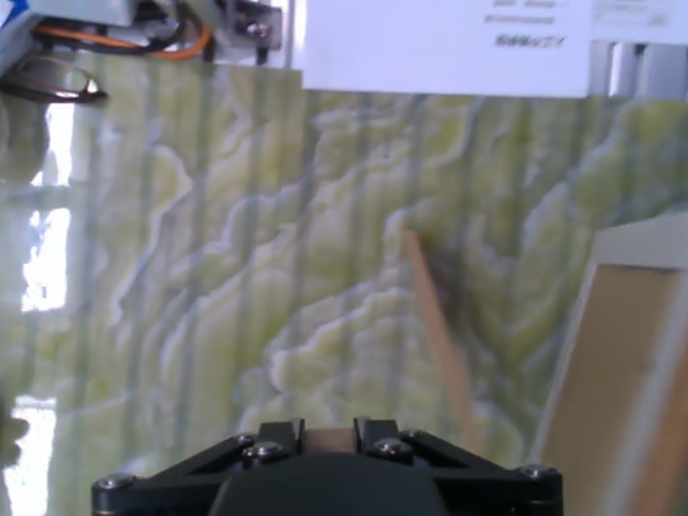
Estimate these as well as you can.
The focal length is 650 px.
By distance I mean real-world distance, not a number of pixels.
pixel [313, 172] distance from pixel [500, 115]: 14.6 cm.
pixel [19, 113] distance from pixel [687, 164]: 49.9 cm.
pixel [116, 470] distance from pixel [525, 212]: 37.0 cm.
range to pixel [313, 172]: 48.6 cm.
